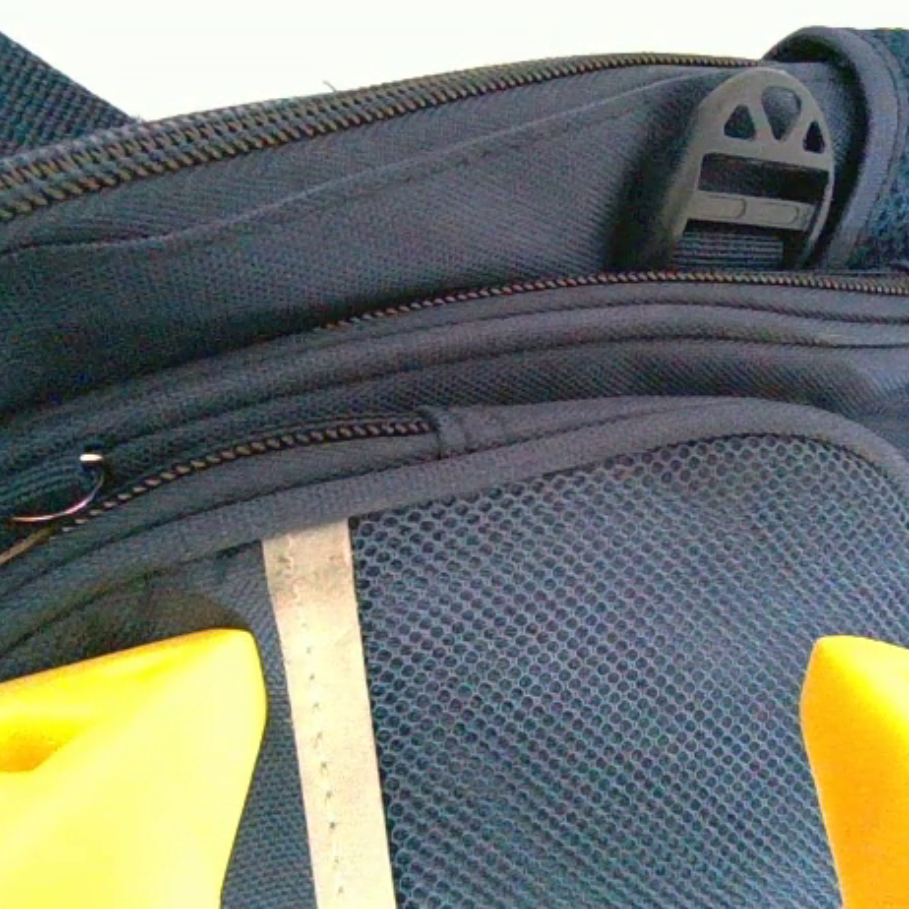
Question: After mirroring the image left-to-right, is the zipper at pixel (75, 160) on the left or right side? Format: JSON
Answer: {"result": "right"}

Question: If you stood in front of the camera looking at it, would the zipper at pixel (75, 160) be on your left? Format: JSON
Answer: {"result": "no"}

